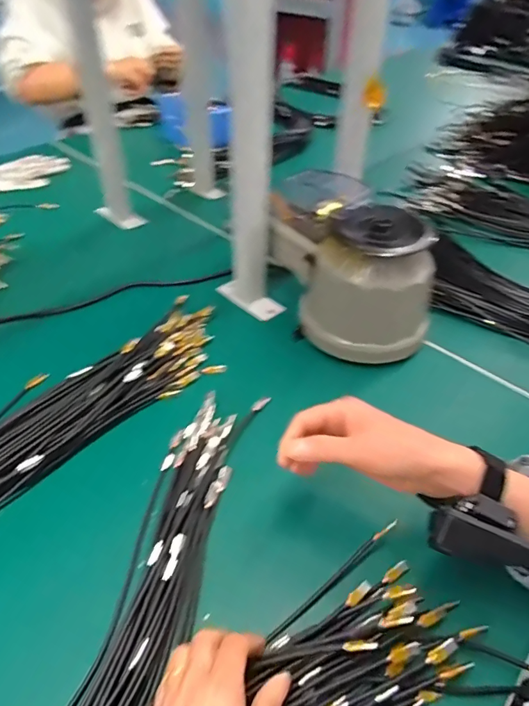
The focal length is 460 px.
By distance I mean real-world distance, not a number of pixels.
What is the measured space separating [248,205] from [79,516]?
404 millimetres

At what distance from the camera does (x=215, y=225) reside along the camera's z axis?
2.677 ft

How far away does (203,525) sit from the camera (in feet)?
1.337

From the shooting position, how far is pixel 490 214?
2.753 feet

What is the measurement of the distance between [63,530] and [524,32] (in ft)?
7.125

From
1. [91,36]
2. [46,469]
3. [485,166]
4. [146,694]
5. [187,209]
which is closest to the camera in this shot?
[146,694]

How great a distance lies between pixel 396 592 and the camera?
1.177 ft

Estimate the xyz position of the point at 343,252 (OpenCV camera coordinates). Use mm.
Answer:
(85, -109, 496)

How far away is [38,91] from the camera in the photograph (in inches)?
43.40

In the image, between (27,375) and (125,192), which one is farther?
(125,192)

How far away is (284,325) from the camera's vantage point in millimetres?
628

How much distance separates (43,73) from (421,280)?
1040 mm

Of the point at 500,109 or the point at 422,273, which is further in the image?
the point at 500,109

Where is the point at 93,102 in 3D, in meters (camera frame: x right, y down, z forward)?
(-0.269, -0.394, 0.723)

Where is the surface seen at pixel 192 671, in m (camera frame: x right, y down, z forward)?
(-0.044, 0.193, 0.278)

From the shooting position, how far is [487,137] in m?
1.061

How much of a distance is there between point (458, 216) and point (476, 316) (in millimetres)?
301

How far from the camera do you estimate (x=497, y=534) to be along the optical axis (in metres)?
0.321

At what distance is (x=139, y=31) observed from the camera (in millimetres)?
1291

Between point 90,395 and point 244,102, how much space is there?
0.343m

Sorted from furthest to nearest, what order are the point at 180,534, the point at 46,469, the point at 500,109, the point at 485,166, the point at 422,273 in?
the point at 500,109
the point at 485,166
the point at 422,273
the point at 46,469
the point at 180,534

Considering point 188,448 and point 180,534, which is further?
point 188,448

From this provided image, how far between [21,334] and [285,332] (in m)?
0.363
